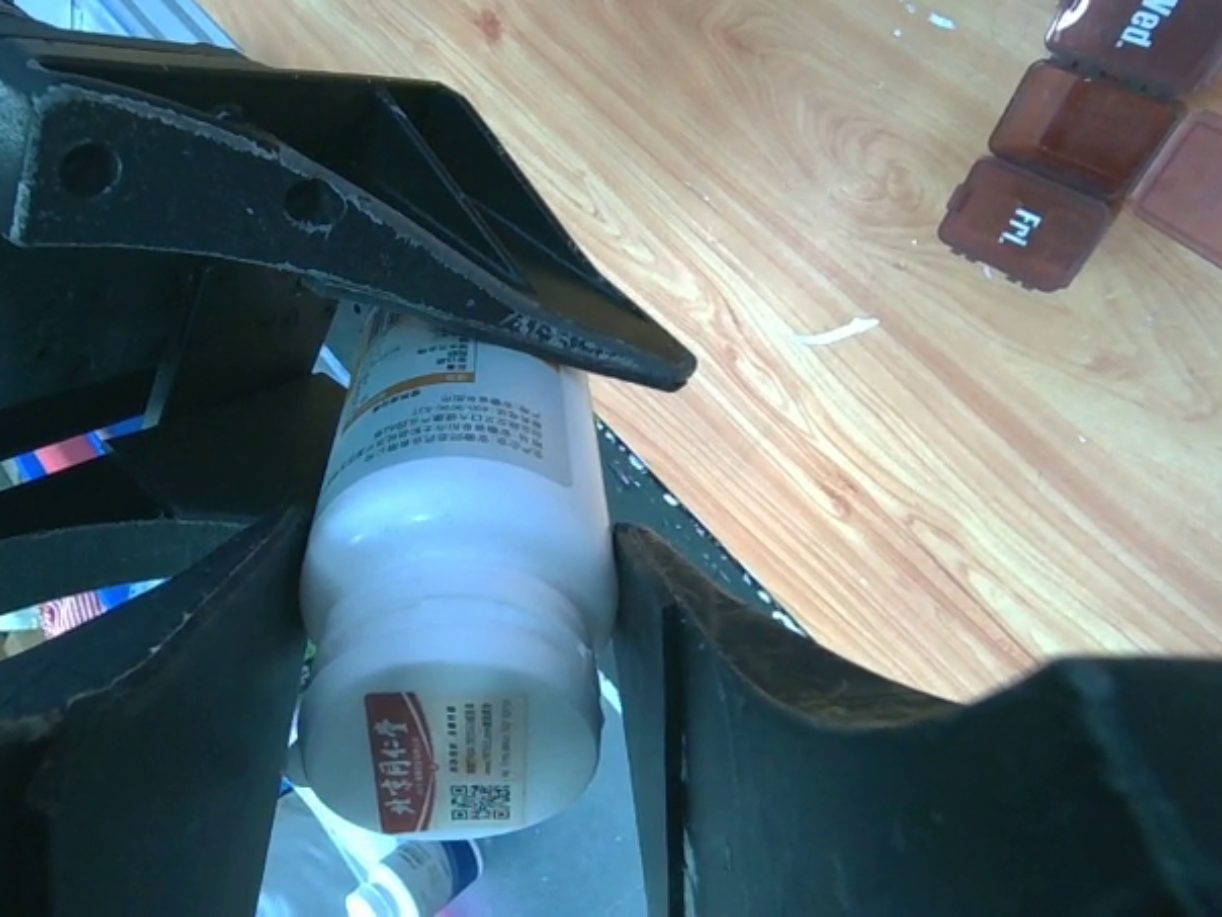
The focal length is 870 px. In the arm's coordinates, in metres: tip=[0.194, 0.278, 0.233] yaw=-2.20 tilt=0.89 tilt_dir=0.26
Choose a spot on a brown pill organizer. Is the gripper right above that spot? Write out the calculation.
Brown pill organizer: at (1091, 142)
Going straight down, the gripper lands at: (925, 308)
Offset right in the image ≈ 0.042 m
Offset up in the image ≈ 0.056 m
Image right, in the arm's axes = (cos(yaw), sin(yaw)) = (cos(-2.20), sin(-2.20)) = (-0.589, -0.808)
Image up, in the arm's axes = (-sin(yaw), cos(yaw)) = (0.808, -0.589)
Move = offset right * image right + offset up * image up = 0.042 * (-0.589, -0.808) + 0.056 * (0.808, -0.589) = (0.021, -0.067) m
New position = tip + move = (0.194, 0.278) + (0.021, -0.067) = (0.215, 0.211) m
Distance to move = sqrt(0.021^2 + (-0.067)^2) = 0.070 m
Lined up (within 0.02 m)? 0.070 >= 0.02, so no
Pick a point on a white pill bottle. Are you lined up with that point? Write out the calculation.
White pill bottle: at (458, 573)
Going straight down, the gripper lands at: (925, 308)
Offset right in the image ≈ 0.023 m, ignoring height (the point only appears left of the landing spot because of the viewpoint)
Offset up in the image ≈ 0.011 m, ignoring height (the point only appears below the landing spot because of the viewpoint)
Image right, in the arm's axes = (cos(yaw), sin(yaw)) = (cos(-2.20), sin(-2.20)) = (-0.589, -0.808)
Image up, in the arm's axes = (-sin(yaw), cos(yaw)) = (0.808, -0.589)
Move = offset right * image right + offset up * image up = 0.023 * (-0.589, -0.808) + 0.011 * (0.808, -0.589) = (-0.005, -0.025) m
New position = tip + move = (0.194, 0.278) + (-0.005, -0.025) = (0.189, 0.253) m
Distance to move = sqrt((-0.005)^2 + (-0.025)^2) = 0.025 m
Lined up (within 0.02 m)? 0.025 >= 0.02, so no
